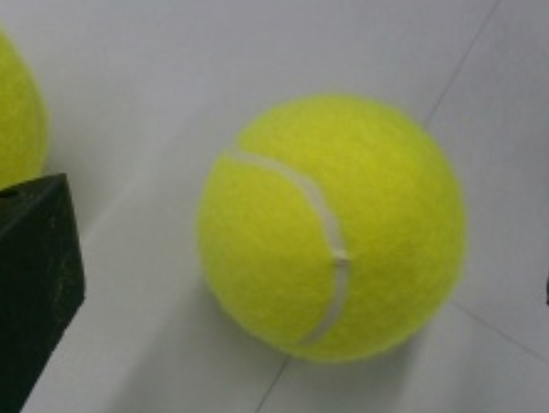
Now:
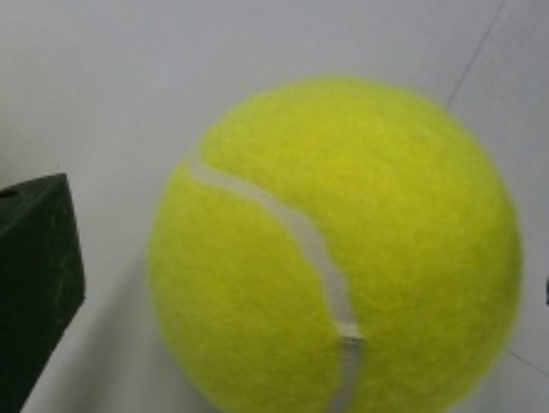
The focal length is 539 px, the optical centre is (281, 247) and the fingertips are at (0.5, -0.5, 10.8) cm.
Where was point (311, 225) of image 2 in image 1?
[314, 185]
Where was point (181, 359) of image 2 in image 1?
[222, 289]
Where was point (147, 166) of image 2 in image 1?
[187, 167]
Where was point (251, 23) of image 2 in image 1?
[269, 57]
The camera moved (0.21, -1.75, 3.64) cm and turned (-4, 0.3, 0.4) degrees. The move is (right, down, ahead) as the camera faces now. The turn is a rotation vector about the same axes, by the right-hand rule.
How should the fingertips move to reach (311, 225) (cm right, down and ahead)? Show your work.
Same point in image 1: (314, 185)
Lens distortion: small
Corrected for the turn = (314, 185) rotated by (4, -0.3, -0.4) degrees = (311, 146)
Parallax in y = 146 − 225 = -79 px
Pixels from centre = 146 − 247 = -101 px
Depth = (focal length × move down − pixels from centre × move ahead) ÷ parallax = (539 × (-1.75) − (-101) × 3.64) ÷ (-79) = (-943.25 − (-367.64)) ÷ (-79) = -575.61 ÷ (-79) = 7.3 cm
Right of the camera = (x − centre x) × depth ÷ focal length = (311 − 281) × 7.3 ÷ 539 = 0.4 cm
Down from the camera = (y − centre y) × depth ÷ focal length = (225 − 247) × 7.3 ÷ 539 = -0.3 cm
From the fingertips = (right, down, depth) − fingertips = (0.4, -0.3, 7.3) − (0.5, -0.5, 10.8) = (-0.1, 0.2, -3.5) cm
Between the fingers? maybe
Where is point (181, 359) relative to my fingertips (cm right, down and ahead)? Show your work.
Same point in image 1: (222, 289)
Lens distortion: small
Corrected for the turn = (222, 289) rotated by (4, -0.3, -0.4) degrees = (219, 252)
Parallax in y = 252 − 359 = -107 px
Pixels from centre = 252 − 247 = 5 px
Depth = (focal length × move down − pixels from centre × move ahead) ÷ parallax = (539 × (-1.75) − 5 × 3.64) ÷ (-107) = (-943.25 − 18.2) ÷ (-107) = -961.45 ÷ (-107) = 9.0 cm
Right of the camera = (x − centre x) × depth ÷ focal length = (181 − 281) × 9.0 ÷ 539 = -1.7 cm
Down from the camera = (y − centre y) × depth ÷ focal length = (359 − 247) × 9.0 ÷ 539 = 1.9 cm
From the fingertips = (right, down, depth) − fingertips = (-1.7, 1.9, 9.0) − (0.5, -0.5, 10.8) = (-2.2, 2.4, -1.8) cm
Between the fingers? maybe
